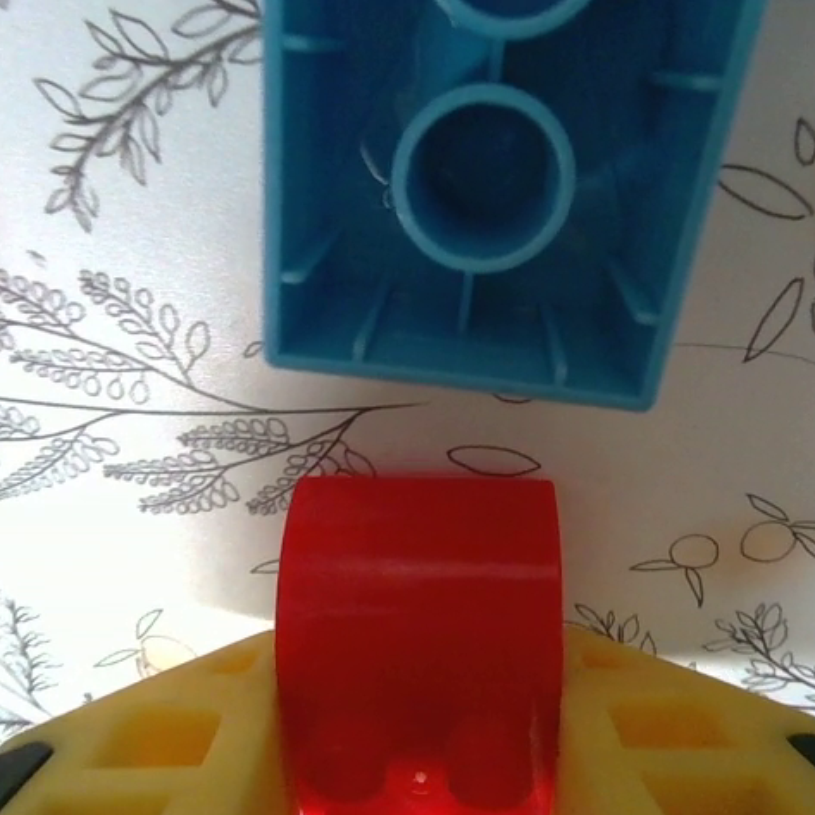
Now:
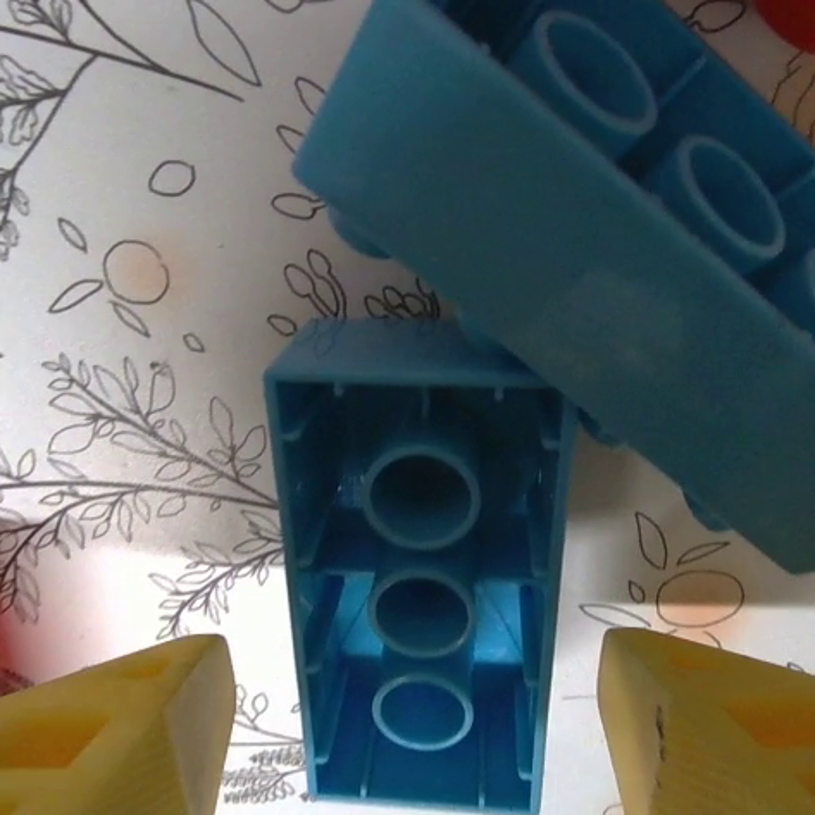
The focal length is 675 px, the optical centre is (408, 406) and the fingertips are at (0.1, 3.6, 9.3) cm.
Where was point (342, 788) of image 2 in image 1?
[329, 350]
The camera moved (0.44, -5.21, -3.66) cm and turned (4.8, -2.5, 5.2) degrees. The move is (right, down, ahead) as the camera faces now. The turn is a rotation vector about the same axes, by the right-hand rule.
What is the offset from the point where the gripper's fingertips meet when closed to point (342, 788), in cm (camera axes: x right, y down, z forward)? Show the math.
Match in image 1: (329, 350)
Lens distortion: small
With the camera's turn undone = (329, 350) rotated by (-4.8, 2.5, -5.2) degrees = (357, 413)
Parallax in y = 413 - 788 = -375 px
Pixels from centre = 413 - 406 = 7 px
Depth = (focal length · move down - pixels from centre · move ahead) / parallax = (675 · (-5.21) - 7 · (-3.66)) / (-375) = (-3516.75 - (-25.62)) / (-375) = -3491.13 / (-375) = 9.3 cm
Right of the camera = (x - centre x) · depth / focal length = (342 - 408) · 9.3 / 675 = -0.9 cm
Down from the camera = (y - centre y) · depth / focal length = (788 - 406) · 9.3 / 675 = 5.3 cm
Offset = (right, down, depth) - fingertips = (-0.9, 5.3, 9.3) - (0.1, 3.6, 9.3) = (-1.0, 1.7, 0.0) cm
Between the fingers? maybe
